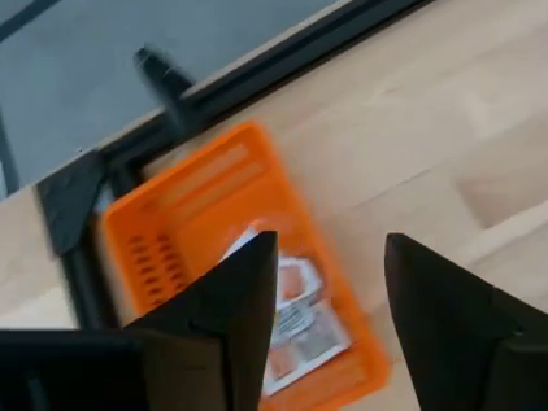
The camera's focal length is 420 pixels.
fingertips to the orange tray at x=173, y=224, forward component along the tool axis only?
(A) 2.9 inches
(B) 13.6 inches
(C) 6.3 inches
C
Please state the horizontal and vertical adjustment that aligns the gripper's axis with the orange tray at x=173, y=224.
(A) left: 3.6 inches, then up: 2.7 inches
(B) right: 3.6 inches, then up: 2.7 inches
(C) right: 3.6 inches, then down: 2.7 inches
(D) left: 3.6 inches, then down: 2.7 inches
D
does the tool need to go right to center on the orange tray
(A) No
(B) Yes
A
